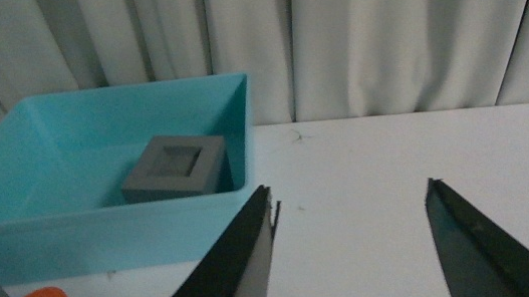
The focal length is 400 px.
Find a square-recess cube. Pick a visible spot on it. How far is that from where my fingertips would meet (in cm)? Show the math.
Where the fingertips would meet: pixel (331, 191), depth ≈ 10.0 cm
Square-recess cube: pixel (177, 167), depth ≈ 44.8 cm
Forward = object depth − fingertip depth = 44.8 − 10.0 = 34.8 cm
Right of the fingertips ≈ -14.5 cm
Down from the fingertips ≈ 5.1 cm
Total distance = √(forward² + right² + down²) = √(34.8² + (-14.5)² + 5.1²) = 38.0 cm
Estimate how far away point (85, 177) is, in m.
0.554
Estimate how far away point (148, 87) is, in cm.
55.6
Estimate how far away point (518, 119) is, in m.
0.603
